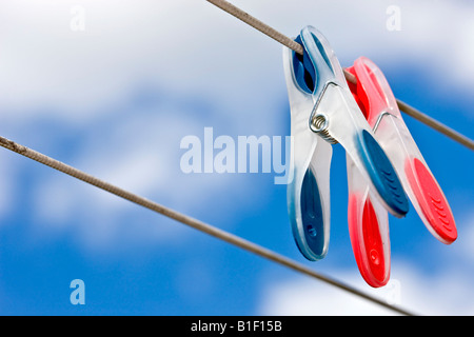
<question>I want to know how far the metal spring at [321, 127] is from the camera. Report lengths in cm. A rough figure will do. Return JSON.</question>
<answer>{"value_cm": 38}</answer>
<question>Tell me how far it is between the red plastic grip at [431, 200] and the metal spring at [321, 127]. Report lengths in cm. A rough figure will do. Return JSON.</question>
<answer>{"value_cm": 4}</answer>
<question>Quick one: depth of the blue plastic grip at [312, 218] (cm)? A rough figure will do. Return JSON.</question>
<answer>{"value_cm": 38}</answer>
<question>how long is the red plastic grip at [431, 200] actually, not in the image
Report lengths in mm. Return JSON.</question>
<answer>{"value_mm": 29}</answer>
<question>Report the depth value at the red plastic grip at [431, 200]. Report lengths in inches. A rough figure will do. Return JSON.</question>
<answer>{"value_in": 15}</answer>
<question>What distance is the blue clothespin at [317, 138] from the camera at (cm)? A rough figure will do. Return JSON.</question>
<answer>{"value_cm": 38}</answer>
